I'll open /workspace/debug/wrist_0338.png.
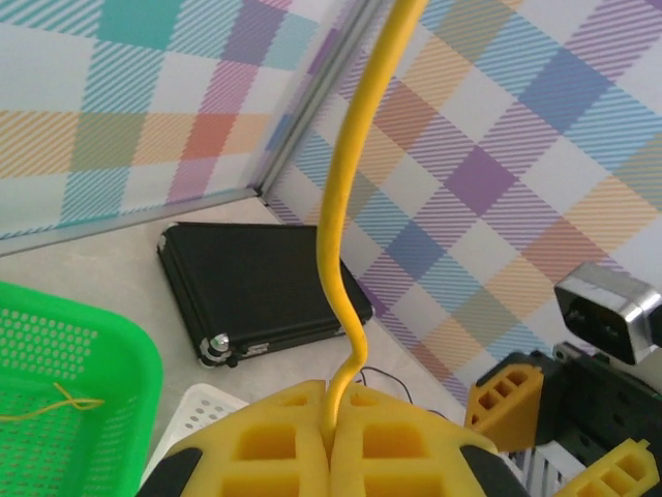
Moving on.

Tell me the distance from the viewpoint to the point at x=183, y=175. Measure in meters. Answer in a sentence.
I'd estimate 0.687 m.

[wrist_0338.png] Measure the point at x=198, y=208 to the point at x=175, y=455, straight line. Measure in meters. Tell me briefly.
approx 0.718 m

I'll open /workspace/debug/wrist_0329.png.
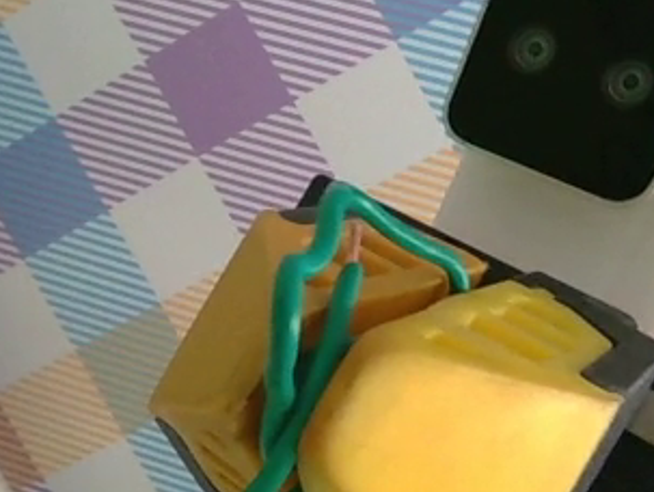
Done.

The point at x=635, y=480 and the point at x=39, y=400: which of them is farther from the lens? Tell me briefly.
The point at x=39, y=400, I'd say.

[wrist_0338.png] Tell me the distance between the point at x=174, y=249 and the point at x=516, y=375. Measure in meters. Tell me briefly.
Estimated: 0.441 m.

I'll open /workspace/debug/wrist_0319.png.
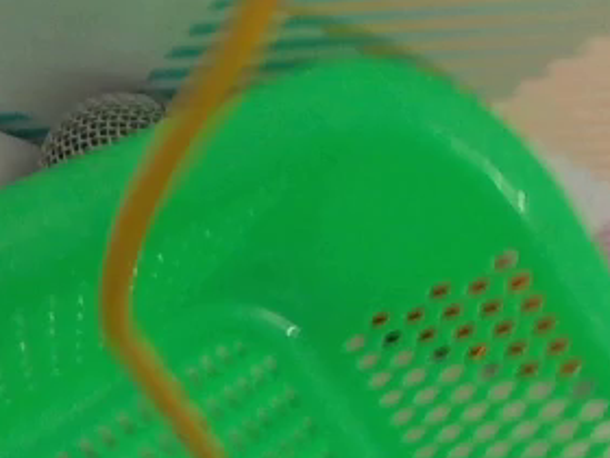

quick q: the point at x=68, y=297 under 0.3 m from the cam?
Yes

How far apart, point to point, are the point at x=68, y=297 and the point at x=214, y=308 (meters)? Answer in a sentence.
I'd say 0.098 m.

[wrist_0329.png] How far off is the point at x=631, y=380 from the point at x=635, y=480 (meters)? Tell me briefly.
approx 0.056 m

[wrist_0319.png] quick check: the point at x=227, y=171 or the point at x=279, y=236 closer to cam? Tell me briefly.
The point at x=227, y=171.

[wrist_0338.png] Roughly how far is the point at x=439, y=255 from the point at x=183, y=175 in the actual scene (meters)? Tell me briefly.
Just about 0.478 m.

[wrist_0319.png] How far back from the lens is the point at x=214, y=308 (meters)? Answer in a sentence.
The depth is 0.262 m.

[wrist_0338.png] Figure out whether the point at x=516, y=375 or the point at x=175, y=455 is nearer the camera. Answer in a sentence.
The point at x=175, y=455 is closest.

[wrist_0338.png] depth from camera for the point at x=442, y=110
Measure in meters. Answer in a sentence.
I'd say 0.688 m.

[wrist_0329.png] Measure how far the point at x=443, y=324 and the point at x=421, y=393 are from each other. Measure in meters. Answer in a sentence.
It comes to 0.013 m.

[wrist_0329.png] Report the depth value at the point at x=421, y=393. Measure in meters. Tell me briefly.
0.090 m.

